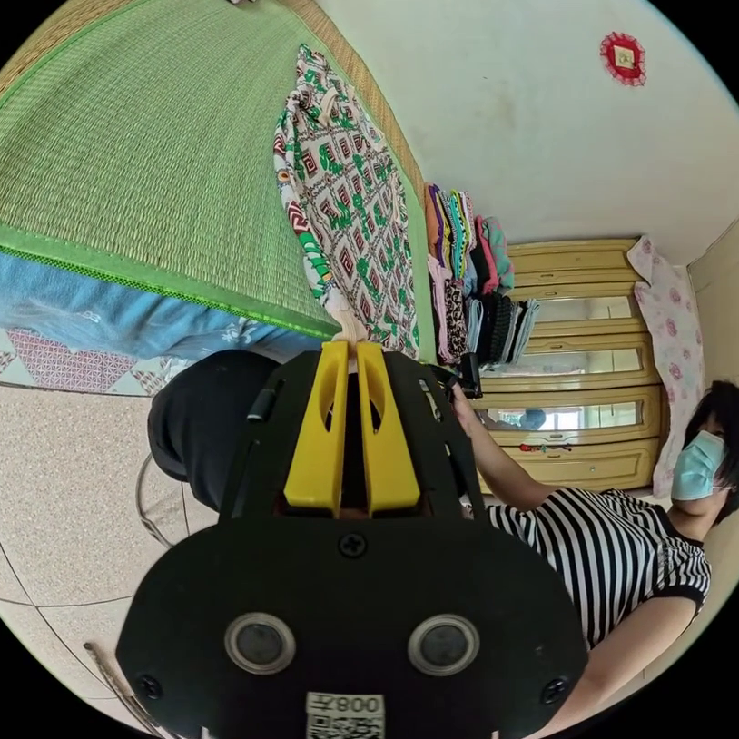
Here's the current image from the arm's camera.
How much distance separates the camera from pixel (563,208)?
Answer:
118.1 centimeters.
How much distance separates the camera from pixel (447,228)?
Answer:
108.6 centimeters.
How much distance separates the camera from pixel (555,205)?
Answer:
117.9 centimeters.
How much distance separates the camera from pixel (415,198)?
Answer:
95.9 centimeters.
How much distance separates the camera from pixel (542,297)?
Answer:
157.8 centimeters.
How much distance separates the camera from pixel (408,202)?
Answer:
86.1 centimeters.
